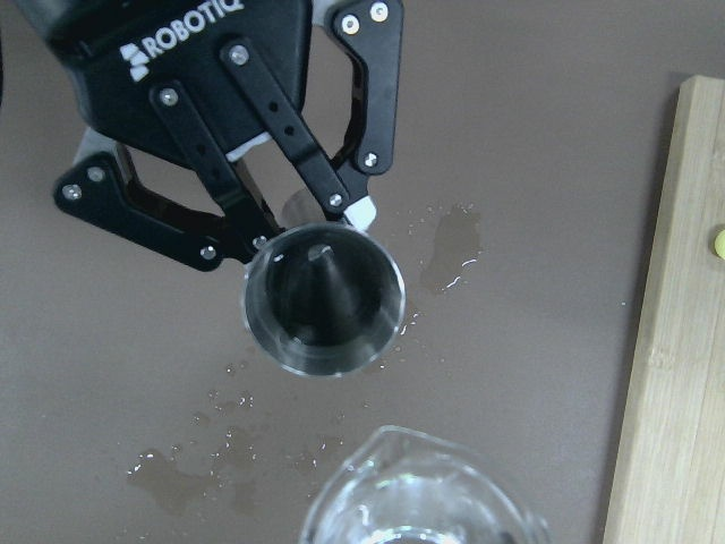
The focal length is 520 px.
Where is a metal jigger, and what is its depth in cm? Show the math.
Position in the image: (323, 303)
Edge pixels: (242, 299), (403, 299)
Size in the image = 403 - 242 = 161 px
Real size ≈ 4.8 cm
Distance from the camera = focal length * real size / size in the image = 520 * 4.8 / 161 = 15.5 cm
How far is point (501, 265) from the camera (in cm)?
35.6
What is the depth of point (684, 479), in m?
0.344
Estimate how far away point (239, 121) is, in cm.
17.8
